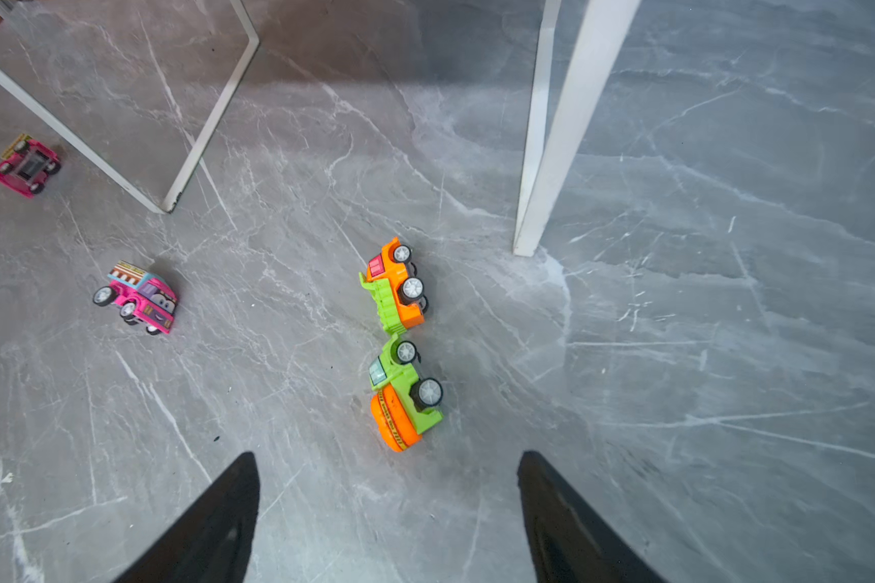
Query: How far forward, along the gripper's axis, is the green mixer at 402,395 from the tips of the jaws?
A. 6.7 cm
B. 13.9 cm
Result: A
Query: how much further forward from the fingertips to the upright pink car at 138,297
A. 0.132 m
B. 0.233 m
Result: A
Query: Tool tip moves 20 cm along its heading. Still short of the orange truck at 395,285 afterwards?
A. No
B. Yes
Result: A
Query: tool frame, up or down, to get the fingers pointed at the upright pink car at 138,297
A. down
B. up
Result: A
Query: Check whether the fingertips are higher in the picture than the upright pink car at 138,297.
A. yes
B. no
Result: B
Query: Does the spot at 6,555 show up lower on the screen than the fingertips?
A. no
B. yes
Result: B
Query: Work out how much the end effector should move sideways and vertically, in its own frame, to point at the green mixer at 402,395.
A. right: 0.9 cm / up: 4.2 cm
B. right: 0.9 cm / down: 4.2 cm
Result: B
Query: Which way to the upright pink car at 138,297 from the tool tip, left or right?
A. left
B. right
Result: A
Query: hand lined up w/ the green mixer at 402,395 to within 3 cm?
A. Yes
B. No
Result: B
